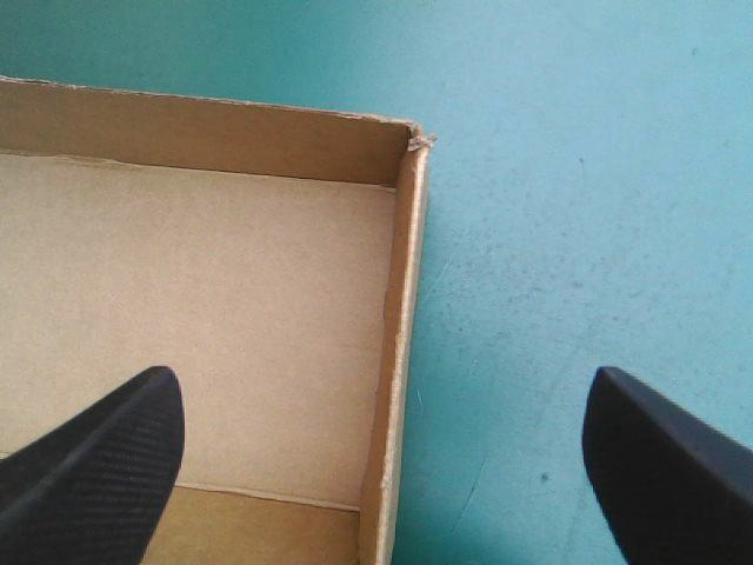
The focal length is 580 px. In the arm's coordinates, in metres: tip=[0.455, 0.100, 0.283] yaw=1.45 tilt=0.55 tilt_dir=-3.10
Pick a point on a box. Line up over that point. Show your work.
Box: at (228, 241)
Spot straight below the gripper: (411, 381)
Gap right in the picture ≈ -0.106 m
Gap up in the picture ≈ 0.077 m
Picture right, in the arm's axes = (cos(yaw), sin(yaw)) = (cos(1.45), sin(1.45)) = (0.121, 0.993)
Picture up, in the arm's axes = (-sin(yaw), cos(yaw)) = (-0.993, 0.121)
Move = gap right × picture right + gap up × picture up = -0.106 × (0.121, 0.993) + 0.077 × (-0.993, 0.121) = (-0.089, -0.096) m
Goal = tip + move = (0.455, 0.100) + (-0.089, -0.096) = (0.366, 0.004) m
Length of the move = √((-0.089)² + (-0.096)²) = 0.131 m
Lined up before the move (within 0.02 m)? 0.131 ≥ 0.02, so no
